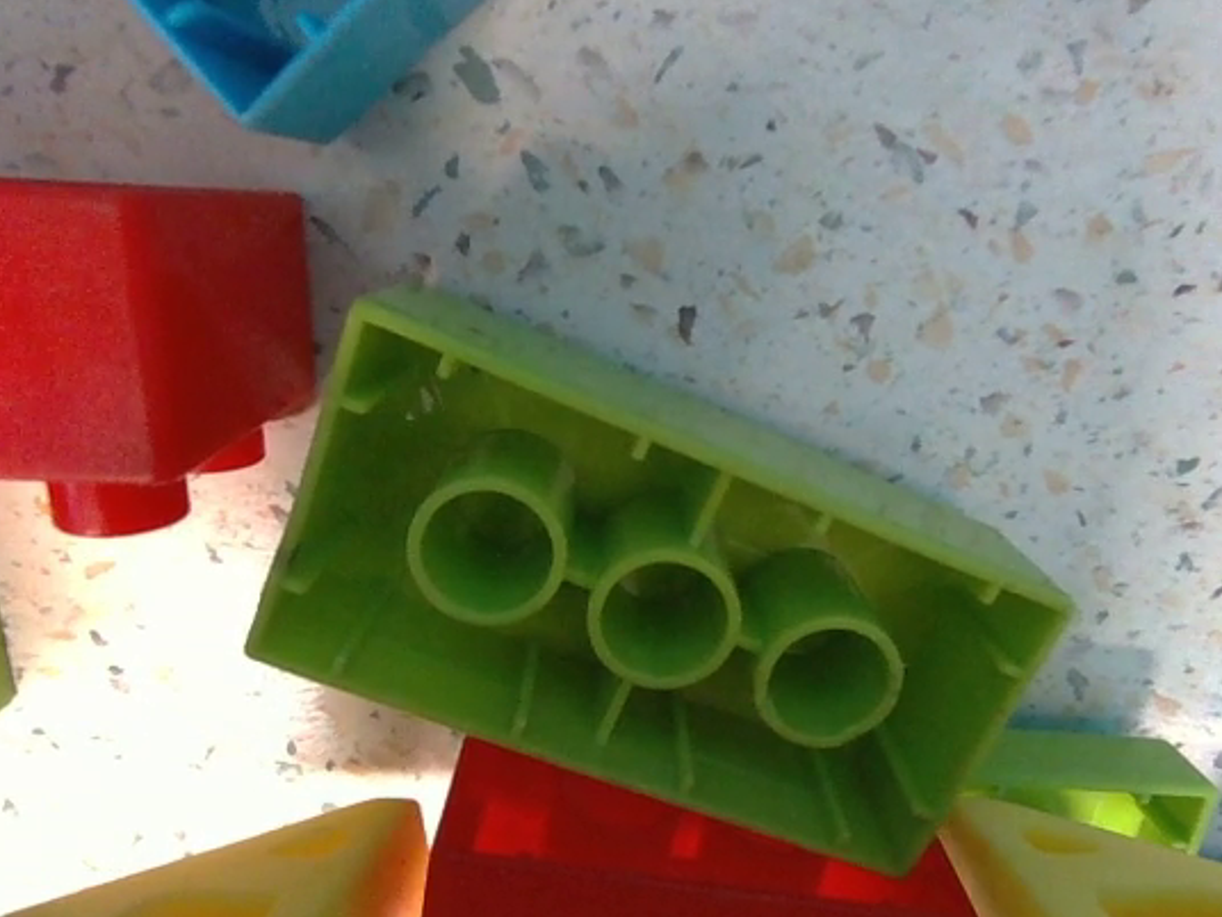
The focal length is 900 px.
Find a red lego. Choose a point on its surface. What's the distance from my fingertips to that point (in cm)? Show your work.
Where the fingertips would meet: at (677, 842), depth ~ 9.3 cm
Red lego: at (121, 329), depth ~ 5.7 cm
Ahead = object depth - fingertip depth = 5.7 - 9.3 = -3.6 cm
Right of the fingertips ~ -3.6 cm
Down from the fingertips ~ -4.6 cm
Straight-line distance = sqrt(ahead**2 + right**2 + down**2) = sqrt((-3.6)**2 + (-3.6)**2 + (-4.6)**2) = 6.9 cm
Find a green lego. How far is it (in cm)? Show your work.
Location: (552, 557)
Opposite edges: (309, 462), (1011, 707)
Apparent size = sqrt((1011 - 309)**2 + (707 - 462)**2) = 744 px
Real size ~ 6.2 cm
Distance from the camera = focal length * real size / apparent size = 900 * 6.2 / 744 = 7.5 cm
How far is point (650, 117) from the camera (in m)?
0.083
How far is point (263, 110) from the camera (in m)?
0.060
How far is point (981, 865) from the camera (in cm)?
8.0
